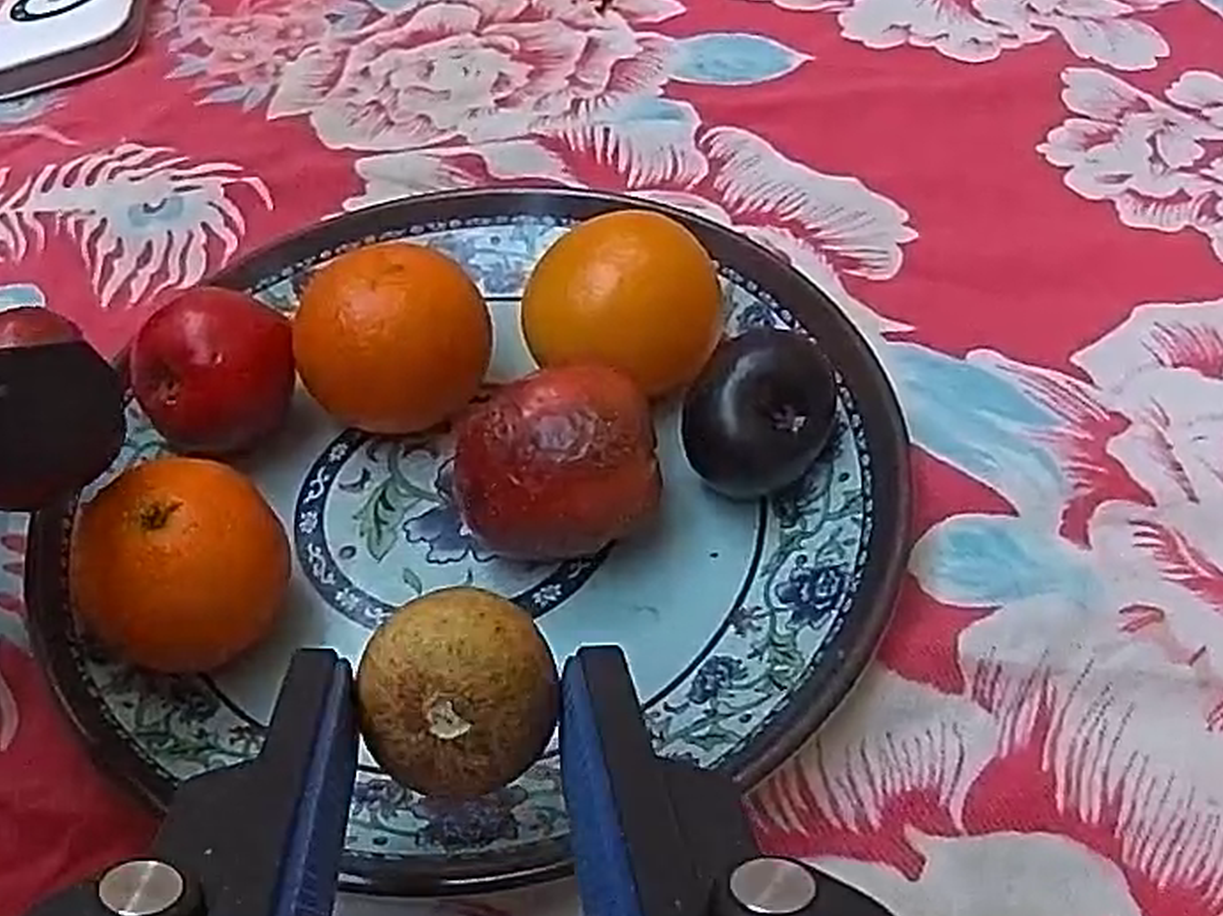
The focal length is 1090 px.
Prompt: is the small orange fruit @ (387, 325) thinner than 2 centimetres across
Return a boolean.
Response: false

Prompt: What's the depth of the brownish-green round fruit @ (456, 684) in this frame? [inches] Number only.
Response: 4.5

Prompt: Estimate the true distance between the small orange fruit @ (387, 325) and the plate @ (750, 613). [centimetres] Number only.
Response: 7.6

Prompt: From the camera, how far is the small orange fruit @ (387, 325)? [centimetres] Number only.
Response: 18.3

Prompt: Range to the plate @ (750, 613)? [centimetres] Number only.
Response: 16.0

